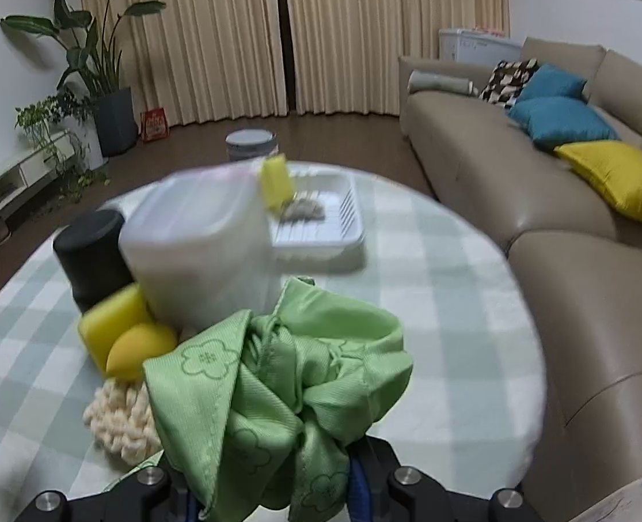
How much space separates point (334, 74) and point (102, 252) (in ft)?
9.241

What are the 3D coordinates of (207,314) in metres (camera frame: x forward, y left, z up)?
(0.244, 0.082, -0.038)

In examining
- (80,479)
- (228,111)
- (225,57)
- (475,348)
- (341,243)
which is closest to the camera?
(80,479)

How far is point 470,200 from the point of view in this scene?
953 millimetres

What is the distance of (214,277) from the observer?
0.726 ft

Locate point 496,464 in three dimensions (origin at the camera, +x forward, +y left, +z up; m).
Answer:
(0.191, -0.126, -0.130)

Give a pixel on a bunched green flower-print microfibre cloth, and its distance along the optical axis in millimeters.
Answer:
(281, 398), 86 millimeters

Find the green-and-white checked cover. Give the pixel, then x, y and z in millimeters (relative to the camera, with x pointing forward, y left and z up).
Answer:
(448, 324), at (299, -115, -53)

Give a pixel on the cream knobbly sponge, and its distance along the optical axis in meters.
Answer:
(122,428), 0.181 meters

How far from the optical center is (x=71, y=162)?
194.4 cm

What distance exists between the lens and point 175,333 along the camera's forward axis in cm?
24.6

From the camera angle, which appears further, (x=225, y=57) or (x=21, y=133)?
(x=225, y=57)

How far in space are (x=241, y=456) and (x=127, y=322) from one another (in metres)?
0.200

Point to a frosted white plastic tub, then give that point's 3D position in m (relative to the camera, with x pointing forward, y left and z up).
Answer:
(197, 254), at (0.208, 0.076, 0.005)

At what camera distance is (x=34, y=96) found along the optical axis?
1753mm

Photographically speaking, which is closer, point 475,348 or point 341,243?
point 475,348

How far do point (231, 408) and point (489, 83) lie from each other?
225.0cm

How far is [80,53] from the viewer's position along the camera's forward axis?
1609 mm

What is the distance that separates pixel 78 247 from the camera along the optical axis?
22.1 centimetres

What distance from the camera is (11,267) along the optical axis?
1254 millimetres

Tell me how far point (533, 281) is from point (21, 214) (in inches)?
104.41
